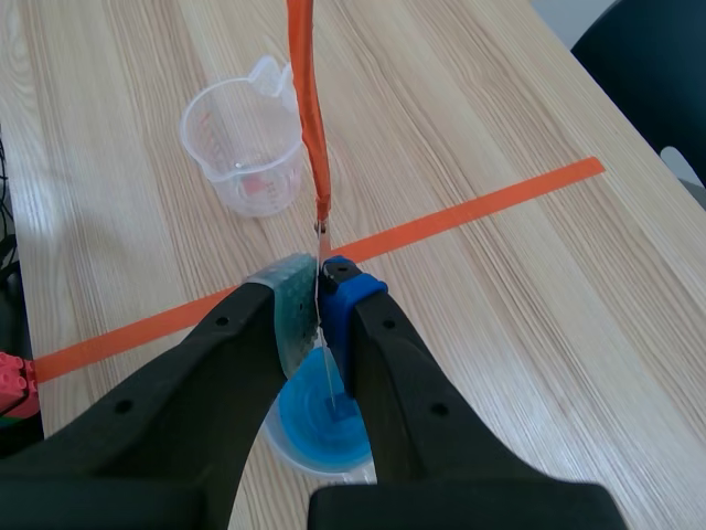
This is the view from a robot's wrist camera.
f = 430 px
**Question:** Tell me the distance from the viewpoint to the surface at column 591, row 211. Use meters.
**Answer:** Around 0.403 m.

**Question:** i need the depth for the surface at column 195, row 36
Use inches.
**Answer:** Estimated at 18.5 in.

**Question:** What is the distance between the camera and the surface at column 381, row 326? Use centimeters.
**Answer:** Close to 8.8 cm.

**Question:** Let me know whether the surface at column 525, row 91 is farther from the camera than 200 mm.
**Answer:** Yep.

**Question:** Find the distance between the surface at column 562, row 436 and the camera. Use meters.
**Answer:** 0.325 m, roughly.

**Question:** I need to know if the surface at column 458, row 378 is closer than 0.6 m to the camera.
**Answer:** Yep.

